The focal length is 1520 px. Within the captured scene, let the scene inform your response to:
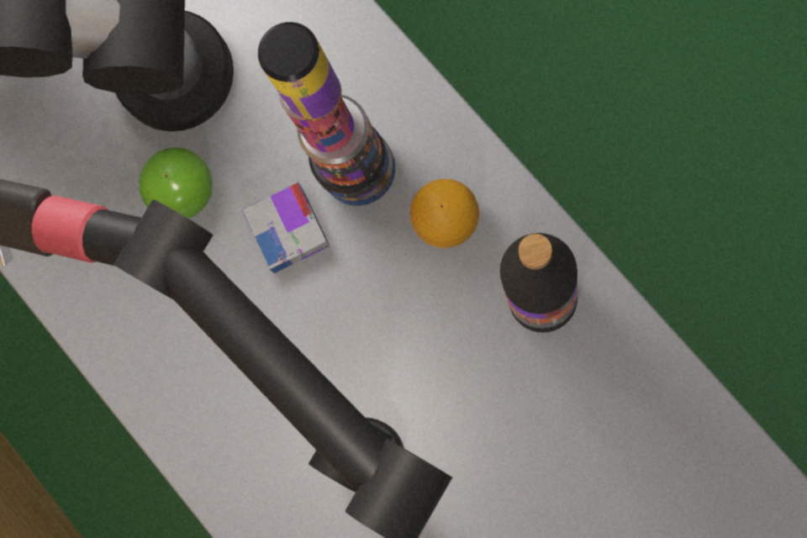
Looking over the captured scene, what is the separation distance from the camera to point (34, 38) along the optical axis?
4.873 ft

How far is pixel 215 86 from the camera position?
1721 mm

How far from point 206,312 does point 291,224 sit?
427 mm

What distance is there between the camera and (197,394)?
1.700 metres

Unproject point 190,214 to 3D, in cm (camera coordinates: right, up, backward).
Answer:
(-23.7, 6.0, -169.1)

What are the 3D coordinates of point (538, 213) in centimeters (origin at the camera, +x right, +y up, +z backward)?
(15.0, 6.2, -169.0)

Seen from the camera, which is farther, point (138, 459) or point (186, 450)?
point (138, 459)

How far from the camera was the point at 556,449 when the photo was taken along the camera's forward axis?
1645 mm

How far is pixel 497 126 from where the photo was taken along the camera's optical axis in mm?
2615

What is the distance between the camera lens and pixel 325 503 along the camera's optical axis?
1664 mm

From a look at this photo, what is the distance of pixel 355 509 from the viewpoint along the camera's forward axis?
47.03 inches

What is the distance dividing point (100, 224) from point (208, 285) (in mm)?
124

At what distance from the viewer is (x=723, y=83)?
8.473ft

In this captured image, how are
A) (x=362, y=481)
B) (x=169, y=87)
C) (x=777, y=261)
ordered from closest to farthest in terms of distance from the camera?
(x=362, y=481)
(x=169, y=87)
(x=777, y=261)

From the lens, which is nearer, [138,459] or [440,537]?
[440,537]

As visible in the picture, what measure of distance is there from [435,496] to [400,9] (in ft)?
5.261

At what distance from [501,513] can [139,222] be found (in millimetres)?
556
